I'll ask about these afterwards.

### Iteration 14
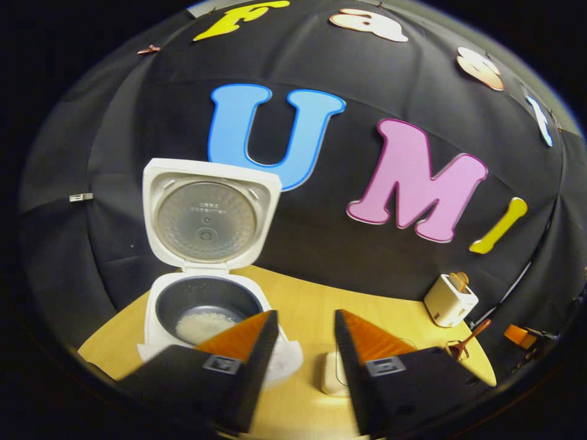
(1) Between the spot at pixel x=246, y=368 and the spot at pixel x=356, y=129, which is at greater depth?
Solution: It's the spot at pixel x=356, y=129.

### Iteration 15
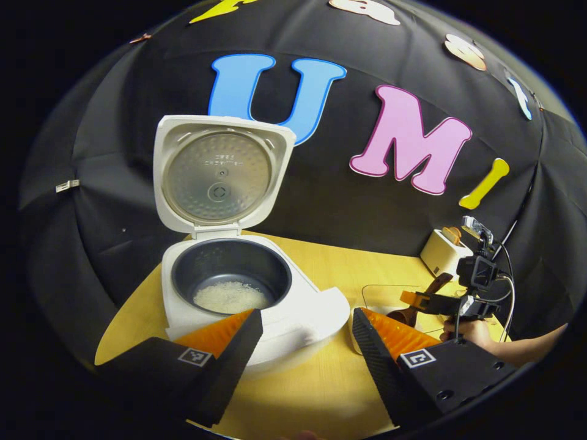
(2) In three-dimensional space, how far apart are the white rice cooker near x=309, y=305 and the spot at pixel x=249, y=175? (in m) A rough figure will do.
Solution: They're about 0.27 m apart.
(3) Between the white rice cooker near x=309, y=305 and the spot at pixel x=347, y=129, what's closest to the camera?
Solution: The white rice cooker near x=309, y=305 is the nearer one.
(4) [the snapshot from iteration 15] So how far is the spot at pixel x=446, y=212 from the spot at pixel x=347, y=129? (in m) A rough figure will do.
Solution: They're about 0.51 m apart.

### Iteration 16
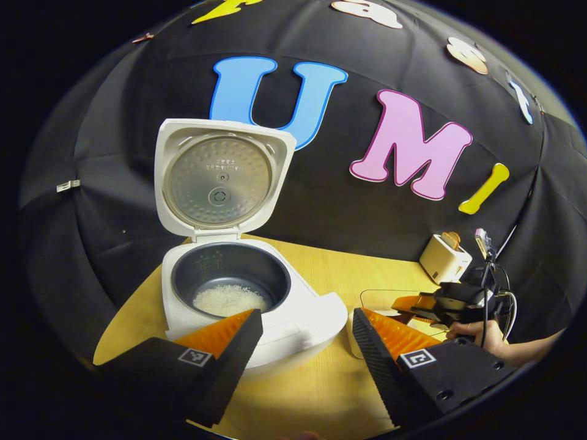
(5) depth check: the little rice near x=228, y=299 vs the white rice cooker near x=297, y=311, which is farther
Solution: That's the little rice.
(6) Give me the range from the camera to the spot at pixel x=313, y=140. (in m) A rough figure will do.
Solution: Depth: 0.45 m.
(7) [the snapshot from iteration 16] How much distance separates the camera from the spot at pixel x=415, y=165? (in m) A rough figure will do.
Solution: About 0.46 m.
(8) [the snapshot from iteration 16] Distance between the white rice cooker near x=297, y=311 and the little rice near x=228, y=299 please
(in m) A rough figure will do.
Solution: They're about 0.21 m apart.

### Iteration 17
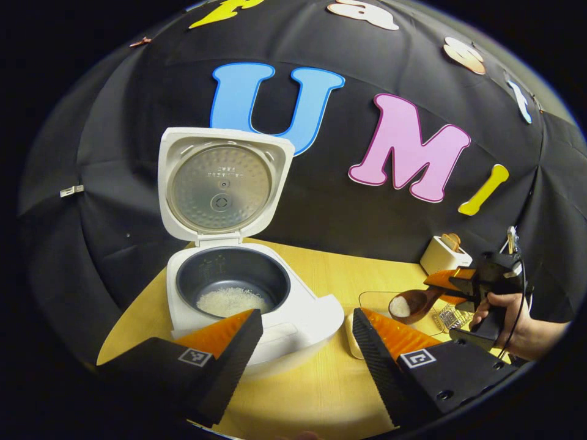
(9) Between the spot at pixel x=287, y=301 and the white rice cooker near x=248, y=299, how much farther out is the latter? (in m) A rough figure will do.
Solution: Something like 0.10 m.
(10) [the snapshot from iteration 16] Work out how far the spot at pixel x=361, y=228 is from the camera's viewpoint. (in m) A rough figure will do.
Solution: Somewhere near 0.63 m.
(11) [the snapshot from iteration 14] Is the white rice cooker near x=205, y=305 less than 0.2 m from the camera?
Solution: no
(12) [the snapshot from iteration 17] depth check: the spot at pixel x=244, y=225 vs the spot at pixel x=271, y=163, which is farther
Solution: The spot at pixel x=244, y=225 is further.
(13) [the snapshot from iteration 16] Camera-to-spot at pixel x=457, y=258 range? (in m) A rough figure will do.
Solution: Around 0.52 m.
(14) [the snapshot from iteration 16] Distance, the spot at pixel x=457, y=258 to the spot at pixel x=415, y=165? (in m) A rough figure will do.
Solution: Just about 0.43 m.
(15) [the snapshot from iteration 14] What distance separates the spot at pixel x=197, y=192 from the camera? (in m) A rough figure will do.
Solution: About 0.30 m.
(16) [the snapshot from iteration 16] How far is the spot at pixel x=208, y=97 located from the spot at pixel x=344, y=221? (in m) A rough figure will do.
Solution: About 0.58 m apart.
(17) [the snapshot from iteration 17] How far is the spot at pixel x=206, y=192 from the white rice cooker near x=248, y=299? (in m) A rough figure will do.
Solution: Just about 0.27 m.
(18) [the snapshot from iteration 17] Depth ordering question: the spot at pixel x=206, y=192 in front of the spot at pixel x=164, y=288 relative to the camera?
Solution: yes
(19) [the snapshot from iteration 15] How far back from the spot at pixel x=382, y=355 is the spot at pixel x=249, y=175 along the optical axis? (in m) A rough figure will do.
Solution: Around 0.28 m, I think.
